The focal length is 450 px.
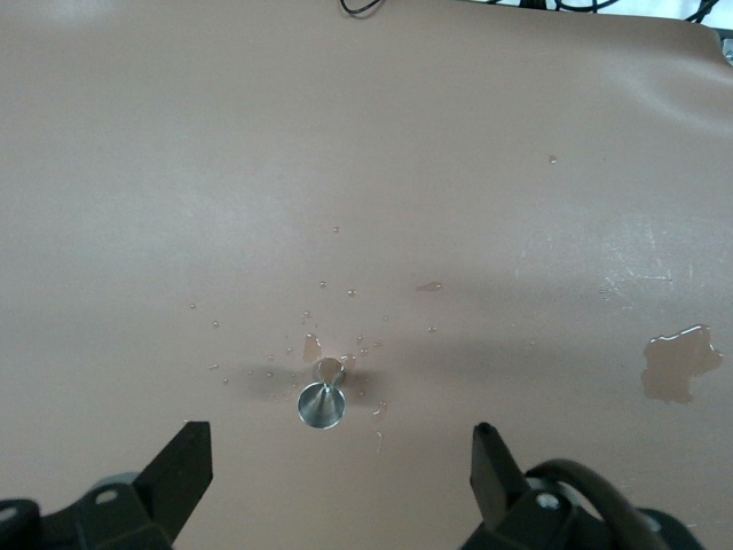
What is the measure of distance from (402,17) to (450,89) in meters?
0.10

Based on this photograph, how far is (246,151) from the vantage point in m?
0.54

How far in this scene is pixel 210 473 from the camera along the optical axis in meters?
0.15

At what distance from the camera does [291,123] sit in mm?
537

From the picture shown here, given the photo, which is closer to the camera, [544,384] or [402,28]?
[402,28]

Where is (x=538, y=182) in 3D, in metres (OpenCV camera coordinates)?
(0.211, -0.121, 0.554)

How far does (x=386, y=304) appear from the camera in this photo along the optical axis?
55.6 centimetres

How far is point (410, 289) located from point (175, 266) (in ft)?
0.95

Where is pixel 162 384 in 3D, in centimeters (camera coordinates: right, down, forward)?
(-26.0, 13.1, 55.2)

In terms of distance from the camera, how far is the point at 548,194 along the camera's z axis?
1.821 ft

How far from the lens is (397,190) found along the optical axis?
1.796ft

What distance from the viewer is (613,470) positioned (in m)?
0.58

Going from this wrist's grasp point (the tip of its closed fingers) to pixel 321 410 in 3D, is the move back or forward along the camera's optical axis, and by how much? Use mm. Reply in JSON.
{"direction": "forward", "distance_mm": 285}

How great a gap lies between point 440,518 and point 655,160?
0.54 metres

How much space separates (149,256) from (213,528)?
1.173 ft

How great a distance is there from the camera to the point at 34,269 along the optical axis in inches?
21.11

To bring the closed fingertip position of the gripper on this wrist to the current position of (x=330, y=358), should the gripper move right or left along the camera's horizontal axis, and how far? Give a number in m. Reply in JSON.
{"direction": "left", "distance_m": 0.039}

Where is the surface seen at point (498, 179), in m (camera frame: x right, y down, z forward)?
(0.160, -0.125, 0.551)

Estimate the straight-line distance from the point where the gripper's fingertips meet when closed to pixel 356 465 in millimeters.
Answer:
441

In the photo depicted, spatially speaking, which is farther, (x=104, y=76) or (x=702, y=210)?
(x=702, y=210)

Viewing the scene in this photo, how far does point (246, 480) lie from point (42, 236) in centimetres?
39.2

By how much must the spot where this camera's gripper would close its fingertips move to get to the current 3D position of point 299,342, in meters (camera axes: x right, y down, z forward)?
(-0.078, 0.015, 0.390)

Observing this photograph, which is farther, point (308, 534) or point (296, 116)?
point (308, 534)

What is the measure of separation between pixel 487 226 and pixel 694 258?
0.905 feet

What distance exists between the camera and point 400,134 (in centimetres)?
54.3
